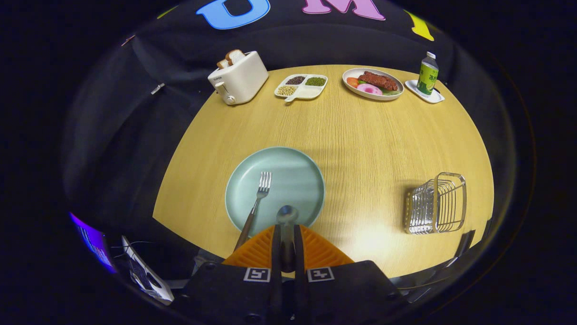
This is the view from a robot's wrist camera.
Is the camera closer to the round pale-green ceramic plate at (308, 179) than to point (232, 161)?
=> yes
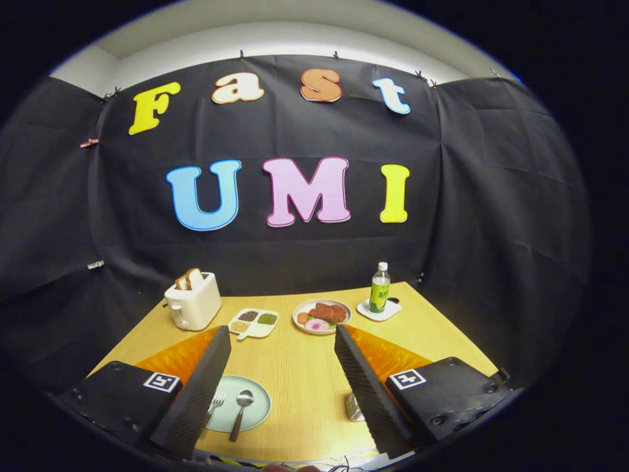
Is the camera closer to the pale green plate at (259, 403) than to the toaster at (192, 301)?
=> yes
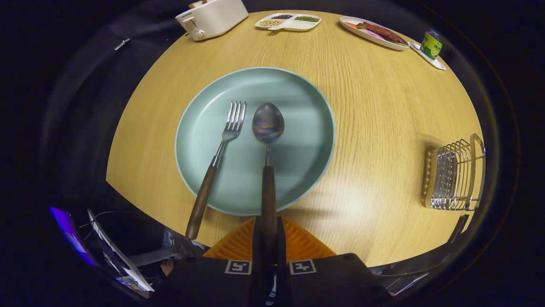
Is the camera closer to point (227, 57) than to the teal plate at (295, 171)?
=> no
